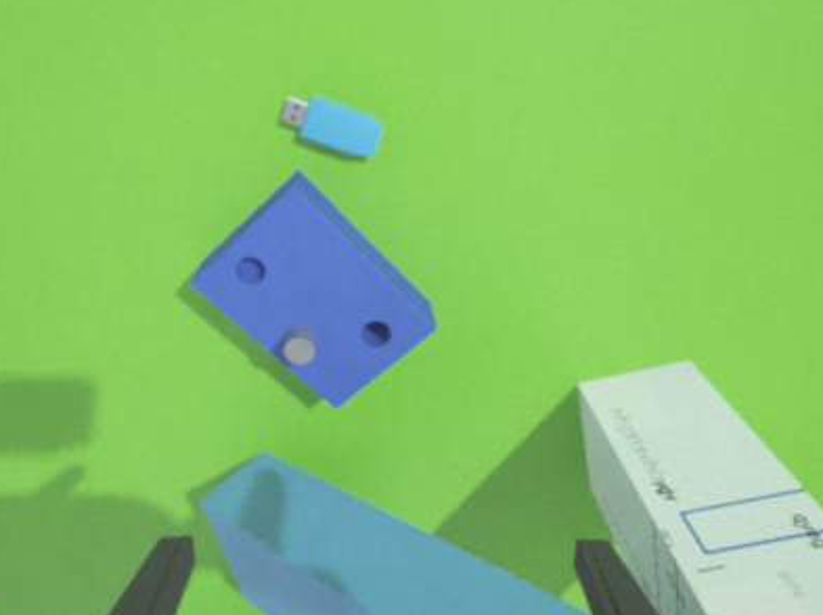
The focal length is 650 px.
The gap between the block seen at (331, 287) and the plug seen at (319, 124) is 0.5 inches.
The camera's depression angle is 63°.
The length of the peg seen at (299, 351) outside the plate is 0.4 inches.
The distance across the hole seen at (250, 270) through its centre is 0.4 inches.
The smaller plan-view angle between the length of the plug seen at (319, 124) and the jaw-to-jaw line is 20°.
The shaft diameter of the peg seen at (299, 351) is 0.4 inches.
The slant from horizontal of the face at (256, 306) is 0°.
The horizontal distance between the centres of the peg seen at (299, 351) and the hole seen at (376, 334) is 1.0 inches.
